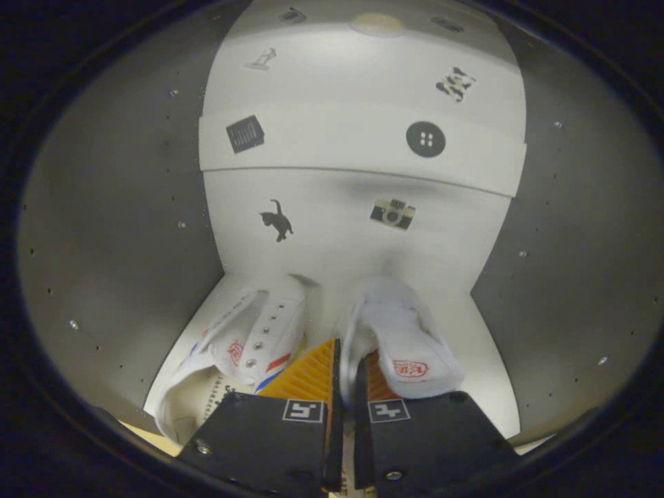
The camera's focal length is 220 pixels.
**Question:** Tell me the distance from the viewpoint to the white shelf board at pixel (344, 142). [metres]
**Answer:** The white shelf board at pixel (344, 142) is at a depth of 0.166 m.

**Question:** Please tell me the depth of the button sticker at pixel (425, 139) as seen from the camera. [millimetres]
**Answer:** The camera sees the button sticker at pixel (425, 139) at a depth of 154 mm.

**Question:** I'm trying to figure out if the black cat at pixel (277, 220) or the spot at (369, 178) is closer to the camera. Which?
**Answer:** Between the black cat at pixel (277, 220) and the spot at (369, 178), the one that comes first in depth is the spot at (369, 178).

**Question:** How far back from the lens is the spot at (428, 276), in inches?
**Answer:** In camera coordinates, the spot at (428, 276) has a depth of 9.4 in.

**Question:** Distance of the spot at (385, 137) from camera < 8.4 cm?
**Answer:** Nope.

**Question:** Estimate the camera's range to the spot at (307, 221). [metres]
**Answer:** The depth of the spot at (307, 221) is 0.217 m.

